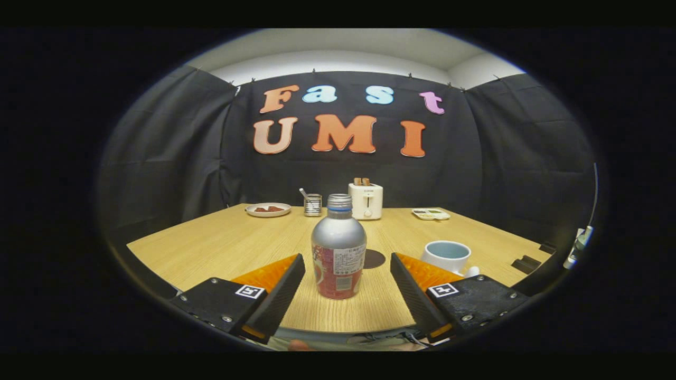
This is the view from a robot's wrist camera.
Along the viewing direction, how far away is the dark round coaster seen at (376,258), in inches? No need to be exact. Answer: About 13 inches
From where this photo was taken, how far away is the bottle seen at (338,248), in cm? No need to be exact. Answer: About 18 centimetres
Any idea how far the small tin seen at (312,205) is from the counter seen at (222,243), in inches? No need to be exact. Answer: About 15 inches
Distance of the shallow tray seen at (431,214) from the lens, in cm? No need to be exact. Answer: About 69 centimetres
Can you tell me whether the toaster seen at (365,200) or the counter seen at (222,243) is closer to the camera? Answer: The counter
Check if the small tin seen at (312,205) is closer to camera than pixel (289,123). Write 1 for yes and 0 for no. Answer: 1
